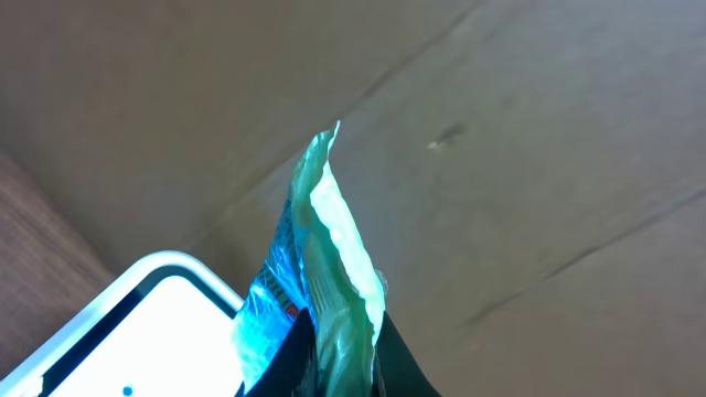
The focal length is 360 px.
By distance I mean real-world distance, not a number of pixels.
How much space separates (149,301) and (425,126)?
0.507 ft

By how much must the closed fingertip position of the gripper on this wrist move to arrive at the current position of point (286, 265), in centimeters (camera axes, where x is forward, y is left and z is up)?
(0.4, 1.7, 1.6)

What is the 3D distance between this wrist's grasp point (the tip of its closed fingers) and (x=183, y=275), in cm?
10.9

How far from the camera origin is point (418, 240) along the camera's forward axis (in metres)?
0.202

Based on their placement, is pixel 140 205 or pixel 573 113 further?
pixel 140 205

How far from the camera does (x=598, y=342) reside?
19.9 centimetres

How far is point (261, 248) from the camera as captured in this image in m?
0.222

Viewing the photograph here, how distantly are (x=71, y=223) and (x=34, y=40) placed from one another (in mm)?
117

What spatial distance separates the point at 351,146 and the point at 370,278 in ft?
0.406

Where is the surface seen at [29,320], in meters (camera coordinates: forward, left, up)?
(0.183, 0.166, -0.064)

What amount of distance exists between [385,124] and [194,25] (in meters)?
0.122

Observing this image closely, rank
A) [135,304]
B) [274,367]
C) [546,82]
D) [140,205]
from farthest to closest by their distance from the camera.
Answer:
[140,205], [546,82], [135,304], [274,367]

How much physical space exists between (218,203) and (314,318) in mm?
157

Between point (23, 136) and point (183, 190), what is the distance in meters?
0.121

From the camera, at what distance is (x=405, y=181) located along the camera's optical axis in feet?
0.642

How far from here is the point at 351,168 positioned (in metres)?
0.199

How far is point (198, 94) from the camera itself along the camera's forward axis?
0.685 feet

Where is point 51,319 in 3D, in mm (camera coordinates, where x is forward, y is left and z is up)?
(191, 161, -66)

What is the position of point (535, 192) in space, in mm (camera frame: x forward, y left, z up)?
(185, -96, 2)

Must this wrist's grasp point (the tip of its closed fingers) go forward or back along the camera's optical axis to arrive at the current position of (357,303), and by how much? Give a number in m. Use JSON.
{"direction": "back", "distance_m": 0.018}

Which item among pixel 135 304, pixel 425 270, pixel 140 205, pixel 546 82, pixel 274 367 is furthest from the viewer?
pixel 140 205

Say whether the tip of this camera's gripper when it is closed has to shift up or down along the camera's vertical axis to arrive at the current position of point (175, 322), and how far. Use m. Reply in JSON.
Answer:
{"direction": "down", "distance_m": 0.022}

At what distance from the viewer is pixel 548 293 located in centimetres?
19.7

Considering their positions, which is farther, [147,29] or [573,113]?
[147,29]

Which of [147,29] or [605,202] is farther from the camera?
[147,29]

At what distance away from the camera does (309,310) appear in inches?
3.42

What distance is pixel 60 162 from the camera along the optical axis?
235mm
